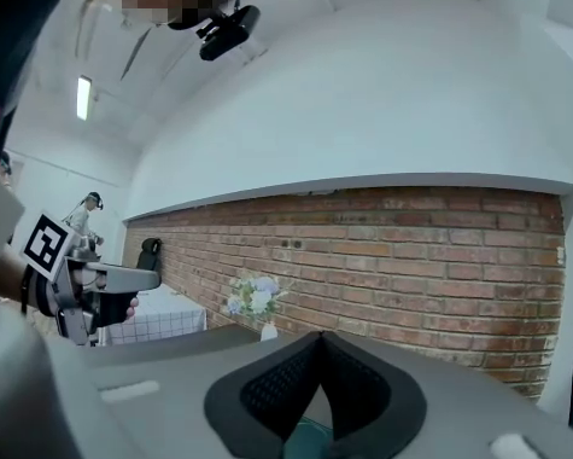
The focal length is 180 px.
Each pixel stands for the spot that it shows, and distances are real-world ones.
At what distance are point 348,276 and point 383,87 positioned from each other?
0.740 meters

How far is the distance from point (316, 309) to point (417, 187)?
59.1 centimetres

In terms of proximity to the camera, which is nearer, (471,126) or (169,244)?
(471,126)

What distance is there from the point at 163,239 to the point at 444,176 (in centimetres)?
217.3

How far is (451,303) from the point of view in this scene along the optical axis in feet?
1.260

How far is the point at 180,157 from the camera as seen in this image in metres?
1.548

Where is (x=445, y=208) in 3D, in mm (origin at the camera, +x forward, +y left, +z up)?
(454, -513, 80)

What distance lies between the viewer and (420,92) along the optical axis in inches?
17.75

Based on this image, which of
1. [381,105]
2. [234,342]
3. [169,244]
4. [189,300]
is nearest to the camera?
[381,105]

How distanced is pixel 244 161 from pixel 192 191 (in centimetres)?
51.9

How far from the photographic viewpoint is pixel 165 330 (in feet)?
2.776

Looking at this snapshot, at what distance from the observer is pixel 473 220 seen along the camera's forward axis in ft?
1.281

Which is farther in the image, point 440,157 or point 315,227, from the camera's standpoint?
point 315,227

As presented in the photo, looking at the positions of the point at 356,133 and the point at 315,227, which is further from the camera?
the point at 315,227

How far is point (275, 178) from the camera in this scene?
2.432ft

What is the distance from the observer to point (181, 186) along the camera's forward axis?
4.414ft

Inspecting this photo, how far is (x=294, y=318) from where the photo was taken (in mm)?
703

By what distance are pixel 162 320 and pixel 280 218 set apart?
2.741 feet

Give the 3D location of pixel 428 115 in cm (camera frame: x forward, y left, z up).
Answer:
(42.4, -43.6, 38.5)

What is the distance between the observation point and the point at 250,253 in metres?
0.928

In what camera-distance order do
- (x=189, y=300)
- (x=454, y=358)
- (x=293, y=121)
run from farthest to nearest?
(x=189, y=300) → (x=293, y=121) → (x=454, y=358)

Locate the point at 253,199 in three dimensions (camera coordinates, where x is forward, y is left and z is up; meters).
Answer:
(0.991, 0.177, 0.159)

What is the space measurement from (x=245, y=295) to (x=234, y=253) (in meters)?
0.436
